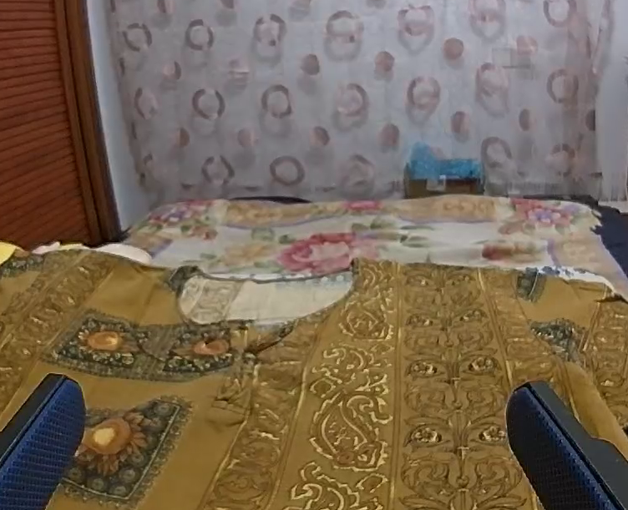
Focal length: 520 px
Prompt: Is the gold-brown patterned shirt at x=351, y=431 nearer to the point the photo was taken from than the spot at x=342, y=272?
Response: Yep.

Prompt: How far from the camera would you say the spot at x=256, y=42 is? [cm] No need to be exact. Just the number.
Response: 209

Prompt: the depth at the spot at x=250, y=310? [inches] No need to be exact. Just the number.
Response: 19

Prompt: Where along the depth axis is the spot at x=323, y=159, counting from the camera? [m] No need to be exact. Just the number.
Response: 2.25

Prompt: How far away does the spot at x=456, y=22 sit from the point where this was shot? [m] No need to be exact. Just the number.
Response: 1.94

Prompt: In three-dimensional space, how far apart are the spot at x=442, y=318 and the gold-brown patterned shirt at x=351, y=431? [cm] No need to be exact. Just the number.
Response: 16

